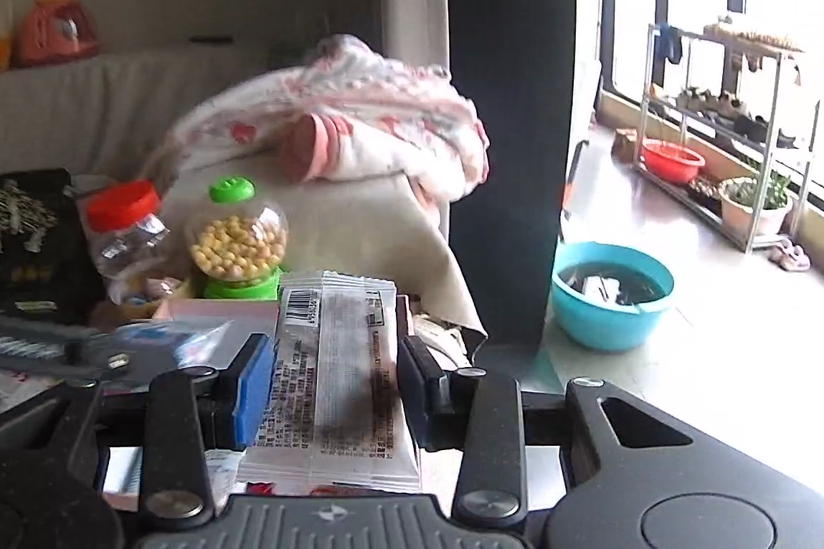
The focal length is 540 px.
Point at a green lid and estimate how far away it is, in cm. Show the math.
Pixel: (228, 191)
Edges: (209, 190), (254, 190)
Apparent span = 254 - 209 = 45 px
Actual span: about 3.7 cm
Depth = focal length * actual span / apparent span = 540 * 3.7 / 45 = 44.4 cm
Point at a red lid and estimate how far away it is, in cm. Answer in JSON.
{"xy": [112, 210], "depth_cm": 41.1}
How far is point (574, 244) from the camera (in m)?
1.42
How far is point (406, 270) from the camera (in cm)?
48.9
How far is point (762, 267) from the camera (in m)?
1.49
